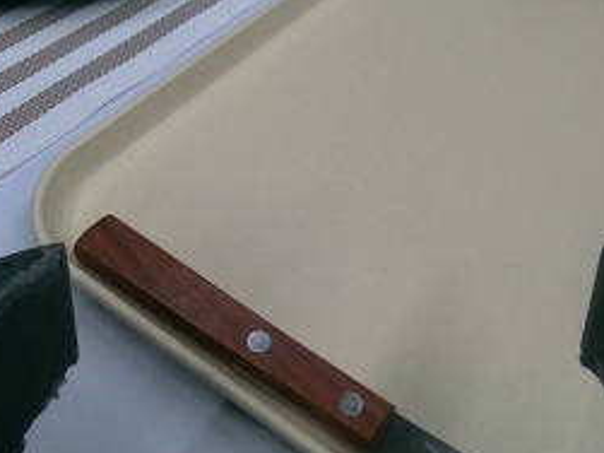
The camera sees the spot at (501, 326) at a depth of 156 mm.
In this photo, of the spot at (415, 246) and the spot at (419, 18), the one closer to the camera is the spot at (415, 246).
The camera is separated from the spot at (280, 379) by 129 mm.
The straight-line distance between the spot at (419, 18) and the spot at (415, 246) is 138 mm.
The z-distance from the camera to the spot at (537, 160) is 202 mm.
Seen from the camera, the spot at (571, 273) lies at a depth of 171 mm.
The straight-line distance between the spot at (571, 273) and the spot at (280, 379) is 103 mm.
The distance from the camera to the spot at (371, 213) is 178 mm.
